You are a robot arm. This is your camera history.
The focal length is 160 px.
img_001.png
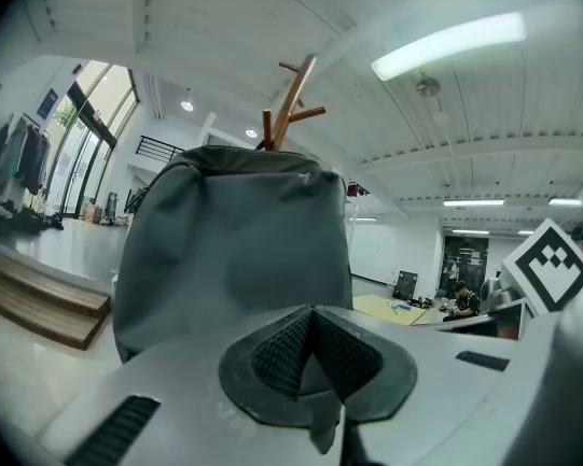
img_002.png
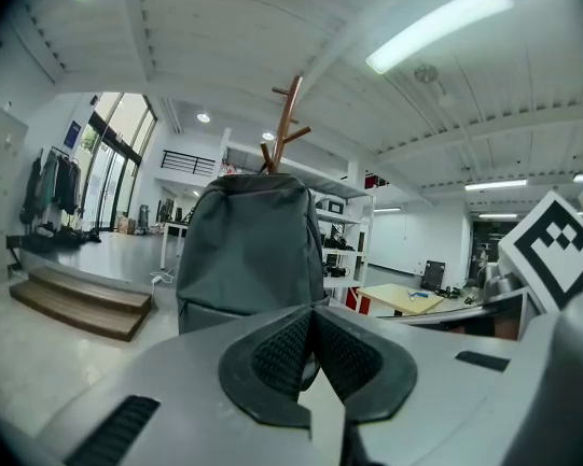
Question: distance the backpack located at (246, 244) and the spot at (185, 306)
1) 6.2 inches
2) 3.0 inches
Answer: 1) 6.2 inches

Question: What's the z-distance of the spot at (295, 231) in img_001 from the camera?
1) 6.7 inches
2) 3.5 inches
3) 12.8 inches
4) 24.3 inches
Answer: 1) 6.7 inches

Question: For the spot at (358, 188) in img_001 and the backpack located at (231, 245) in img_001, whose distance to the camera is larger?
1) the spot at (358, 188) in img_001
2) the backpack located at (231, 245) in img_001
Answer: 1) the spot at (358, 188) in img_001

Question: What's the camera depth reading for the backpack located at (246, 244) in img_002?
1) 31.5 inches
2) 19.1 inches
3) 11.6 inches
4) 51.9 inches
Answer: 3) 11.6 inches

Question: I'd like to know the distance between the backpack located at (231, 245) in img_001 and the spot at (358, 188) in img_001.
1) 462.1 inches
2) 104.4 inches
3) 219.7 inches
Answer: 3) 219.7 inches

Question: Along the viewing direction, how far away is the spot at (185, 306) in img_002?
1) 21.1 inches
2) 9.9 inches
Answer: 2) 9.9 inches

